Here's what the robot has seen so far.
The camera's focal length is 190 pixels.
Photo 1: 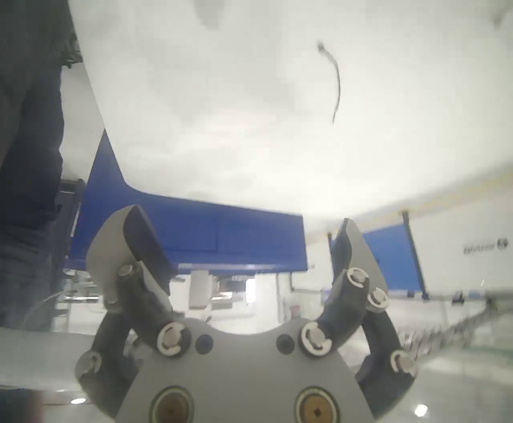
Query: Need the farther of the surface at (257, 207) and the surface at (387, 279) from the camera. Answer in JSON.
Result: {"answer": "surface at (387, 279)"}
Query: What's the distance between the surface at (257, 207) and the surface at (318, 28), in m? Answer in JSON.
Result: {"answer_m": 0.383}
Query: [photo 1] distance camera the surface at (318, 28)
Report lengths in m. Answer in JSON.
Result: {"answer_m": 0.137}
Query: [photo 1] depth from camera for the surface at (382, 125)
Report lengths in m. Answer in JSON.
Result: {"answer_m": 0.234}
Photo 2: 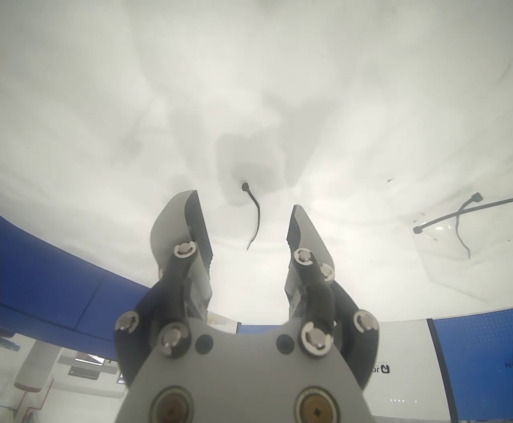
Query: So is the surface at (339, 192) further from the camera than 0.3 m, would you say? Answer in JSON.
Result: {"answer": false}
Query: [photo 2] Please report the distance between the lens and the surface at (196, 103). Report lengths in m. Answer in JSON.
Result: {"answer_m": 0.103}
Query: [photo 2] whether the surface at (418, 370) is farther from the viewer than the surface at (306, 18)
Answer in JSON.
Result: {"answer": true}
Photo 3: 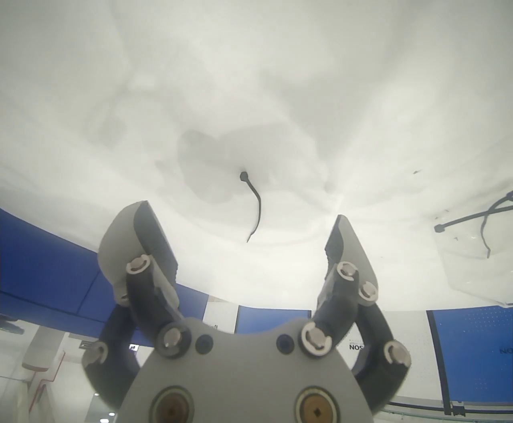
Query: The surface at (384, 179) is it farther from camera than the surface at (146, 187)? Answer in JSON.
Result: {"answer": false}
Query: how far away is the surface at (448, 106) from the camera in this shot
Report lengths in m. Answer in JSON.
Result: {"answer_m": 0.071}
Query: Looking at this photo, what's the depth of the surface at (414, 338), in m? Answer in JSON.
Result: {"answer_m": 1.993}
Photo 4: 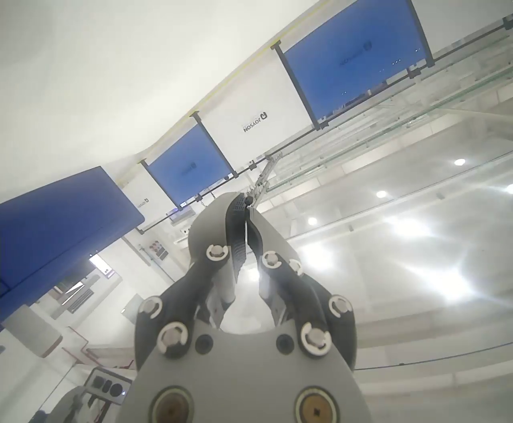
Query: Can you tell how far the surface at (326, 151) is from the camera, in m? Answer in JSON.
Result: {"answer_m": 5.099}
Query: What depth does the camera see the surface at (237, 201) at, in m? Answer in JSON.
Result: {"answer_m": 0.120}
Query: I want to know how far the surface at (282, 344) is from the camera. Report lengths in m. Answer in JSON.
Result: {"answer_m": 0.063}
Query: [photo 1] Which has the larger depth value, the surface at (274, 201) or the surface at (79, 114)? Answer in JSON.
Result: {"answer": "surface at (79, 114)"}
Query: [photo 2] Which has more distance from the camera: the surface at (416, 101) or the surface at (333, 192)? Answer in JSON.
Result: {"answer": "surface at (333, 192)"}
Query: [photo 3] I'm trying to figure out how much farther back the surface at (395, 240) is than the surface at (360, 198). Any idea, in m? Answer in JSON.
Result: {"answer_m": 0.034}
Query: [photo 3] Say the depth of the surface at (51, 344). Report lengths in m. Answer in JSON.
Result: {"answer_m": 0.485}
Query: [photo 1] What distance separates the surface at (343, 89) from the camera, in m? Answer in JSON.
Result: {"answer_m": 0.188}
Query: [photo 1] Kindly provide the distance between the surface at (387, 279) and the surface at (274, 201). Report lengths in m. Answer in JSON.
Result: {"answer_m": 3.151}
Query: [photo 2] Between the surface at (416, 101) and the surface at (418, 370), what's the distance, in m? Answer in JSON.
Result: {"answer_m": 2.998}
